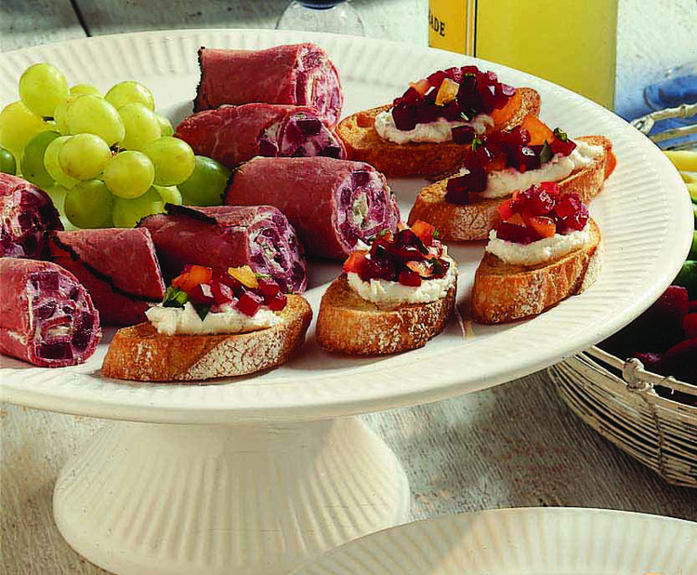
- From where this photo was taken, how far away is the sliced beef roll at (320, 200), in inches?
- 25.4 inches, roughly.
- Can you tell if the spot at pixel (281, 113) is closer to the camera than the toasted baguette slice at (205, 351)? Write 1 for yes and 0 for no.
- 0
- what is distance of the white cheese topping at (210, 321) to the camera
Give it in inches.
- 23.0 inches.
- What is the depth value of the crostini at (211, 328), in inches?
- The depth is 23.0 inches.
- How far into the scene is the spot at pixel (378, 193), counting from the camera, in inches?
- I'd estimate 25.9 inches.
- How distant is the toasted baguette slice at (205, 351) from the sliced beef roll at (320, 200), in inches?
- It comes to 3.7 inches.
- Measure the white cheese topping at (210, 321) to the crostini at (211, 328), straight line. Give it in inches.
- Best guess: 0.1 inches.
